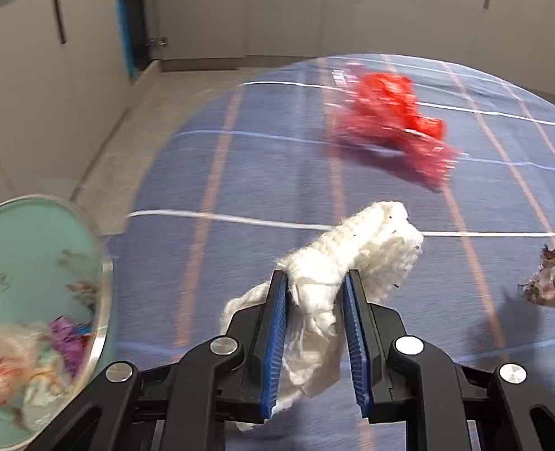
1. Could you estimate how far the point at x=252, y=388 is from the camera (cm)?
Roughly 7.4 centimetres from the viewpoint.
2. Not the pixel distance, the real one: how far is the point at x=116, y=117 from the point at x=433, y=23 (cm)?
Best guess: 155.9 centimetres.
3. If I'm looking through this camera, how far away is the point at x=323, y=15 (cm)?
Its depth is about 144.2 centimetres.
